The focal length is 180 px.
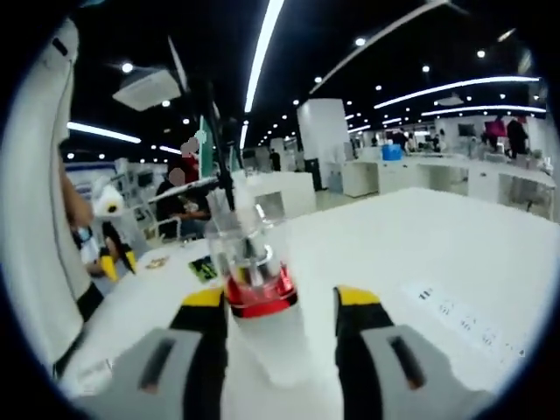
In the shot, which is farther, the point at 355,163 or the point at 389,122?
the point at 389,122

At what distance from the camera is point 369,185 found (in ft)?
11.30

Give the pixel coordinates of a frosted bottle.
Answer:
(261, 302)

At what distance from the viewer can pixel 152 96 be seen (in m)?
1.95

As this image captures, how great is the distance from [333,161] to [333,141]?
589mm

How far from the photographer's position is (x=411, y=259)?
253 mm

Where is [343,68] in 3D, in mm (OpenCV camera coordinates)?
(1292, -2893, 2832)

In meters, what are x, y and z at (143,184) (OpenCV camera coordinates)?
(-4.266, -0.726, 4.446)

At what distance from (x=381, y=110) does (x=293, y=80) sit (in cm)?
318.5

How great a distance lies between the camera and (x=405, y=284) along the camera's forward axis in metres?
0.20

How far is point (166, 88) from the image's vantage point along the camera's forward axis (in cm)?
193.7

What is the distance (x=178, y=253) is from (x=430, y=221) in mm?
705

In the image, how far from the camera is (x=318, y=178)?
4.55 meters

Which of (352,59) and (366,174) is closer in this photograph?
(352,59)

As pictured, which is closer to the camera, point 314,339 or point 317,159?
point 314,339

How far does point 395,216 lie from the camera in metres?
0.45

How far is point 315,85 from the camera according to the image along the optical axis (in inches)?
141.04

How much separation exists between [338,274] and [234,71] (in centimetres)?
355.2
